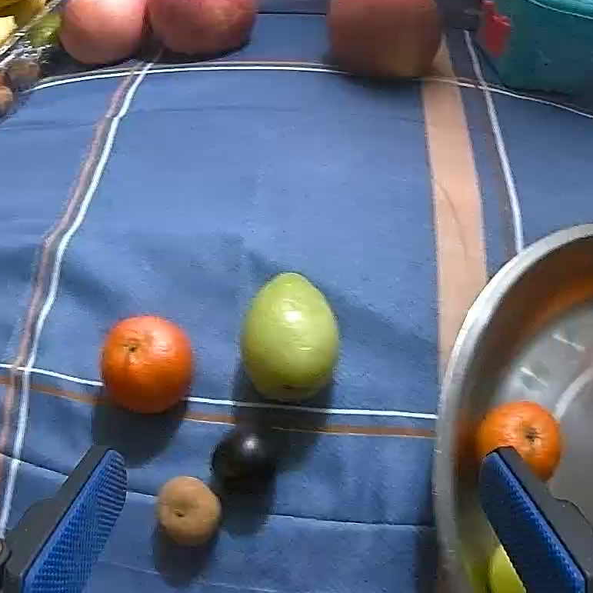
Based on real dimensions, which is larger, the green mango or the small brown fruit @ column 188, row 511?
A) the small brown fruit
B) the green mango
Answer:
B
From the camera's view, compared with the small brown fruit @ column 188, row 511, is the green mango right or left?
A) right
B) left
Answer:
A
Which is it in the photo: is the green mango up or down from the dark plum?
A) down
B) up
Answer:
B
